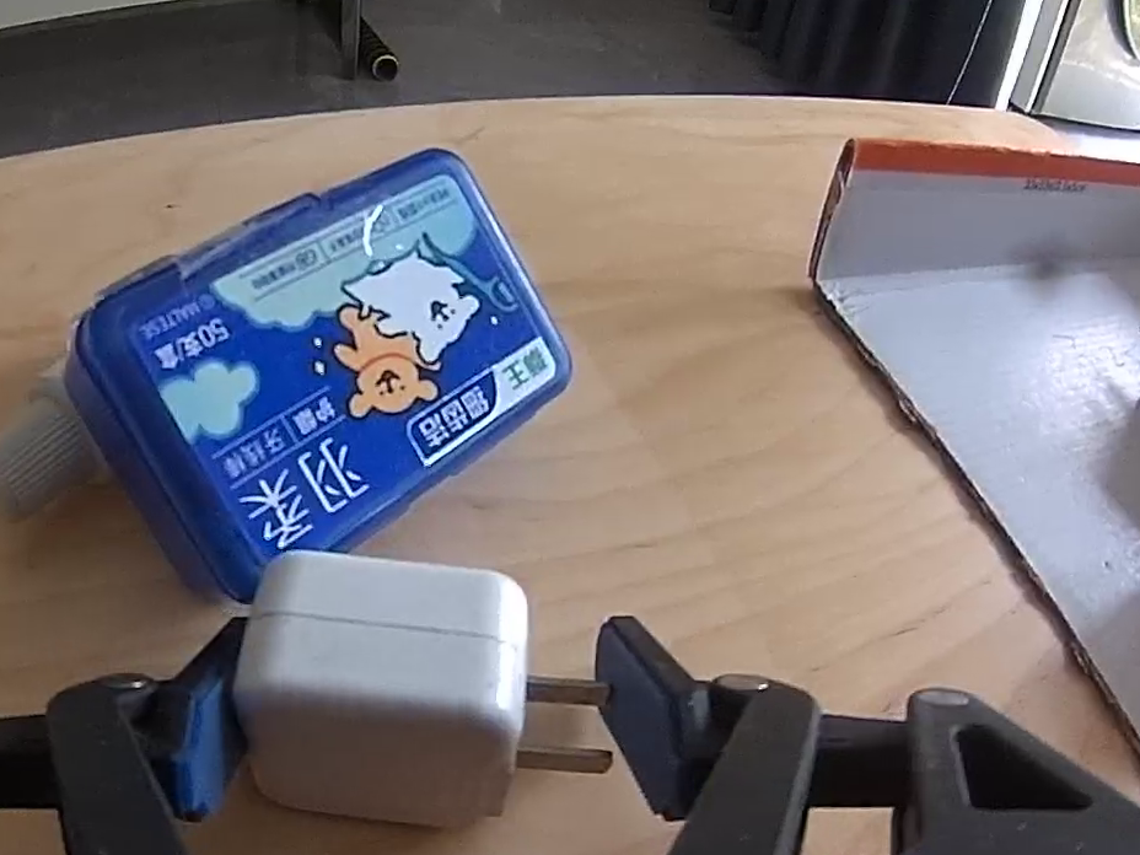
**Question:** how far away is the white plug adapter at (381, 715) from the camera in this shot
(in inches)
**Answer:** 4.4 inches

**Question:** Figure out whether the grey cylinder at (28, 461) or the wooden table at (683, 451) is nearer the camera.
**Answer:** The grey cylinder

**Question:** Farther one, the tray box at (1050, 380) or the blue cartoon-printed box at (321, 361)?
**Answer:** The tray box

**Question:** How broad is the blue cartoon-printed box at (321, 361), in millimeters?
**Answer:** 57 millimeters

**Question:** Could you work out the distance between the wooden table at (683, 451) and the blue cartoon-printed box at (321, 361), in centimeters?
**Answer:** 9.2 centimeters

